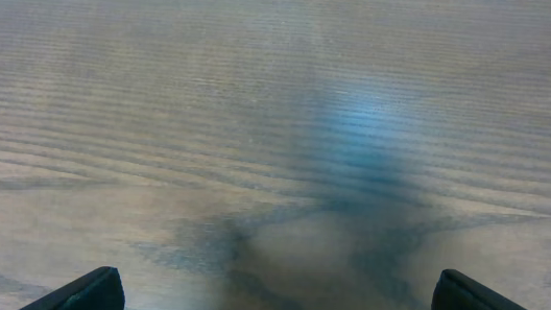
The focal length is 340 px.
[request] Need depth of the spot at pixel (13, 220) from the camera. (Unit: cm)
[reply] Around 19.3 centimetres.
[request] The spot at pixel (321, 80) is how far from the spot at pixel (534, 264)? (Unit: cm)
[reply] That's roughly 16.3 centimetres.
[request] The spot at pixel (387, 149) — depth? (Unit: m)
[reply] I'd estimate 0.210 metres.
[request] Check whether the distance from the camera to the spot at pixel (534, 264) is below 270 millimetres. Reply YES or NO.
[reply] YES
